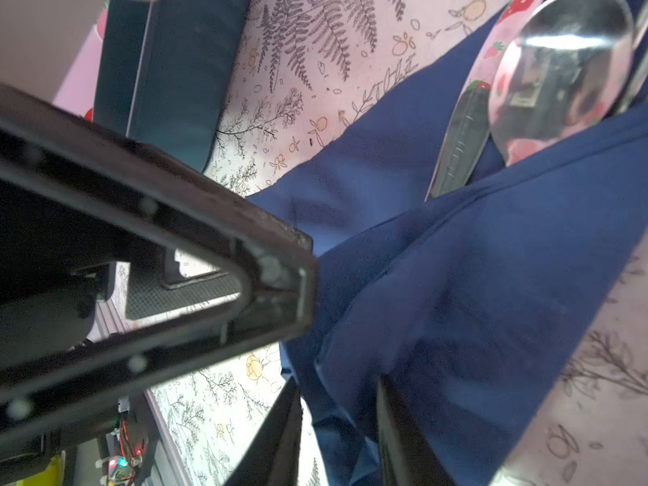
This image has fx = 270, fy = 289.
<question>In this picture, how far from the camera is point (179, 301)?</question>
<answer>about 11.7 cm</answer>
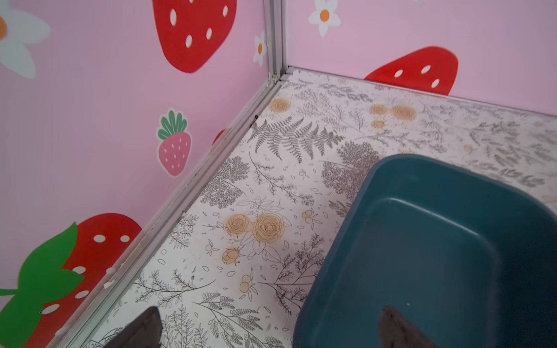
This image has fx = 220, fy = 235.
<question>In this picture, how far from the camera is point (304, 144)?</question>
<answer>about 36.4 cm</answer>
